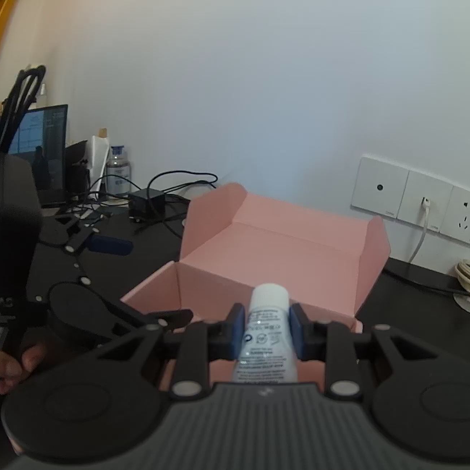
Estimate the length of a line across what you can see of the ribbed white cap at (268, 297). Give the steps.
True span ≈ 2.1 cm
Opposite edges: (251, 297), (289, 297)
Span in the image = 289 − 251 = 38 px
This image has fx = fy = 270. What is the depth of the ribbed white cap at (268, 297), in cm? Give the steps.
Distance = focal length × true span / span in the image = 270 × 2.1 / 38 = 14.9 cm
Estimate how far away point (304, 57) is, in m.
0.39
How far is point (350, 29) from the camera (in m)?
0.33
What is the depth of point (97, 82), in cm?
57.6
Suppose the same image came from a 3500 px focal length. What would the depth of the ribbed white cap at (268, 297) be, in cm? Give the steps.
Distance = focal length × true span / span in the image = 3500 × 2.1 / 38 = 193.4 cm
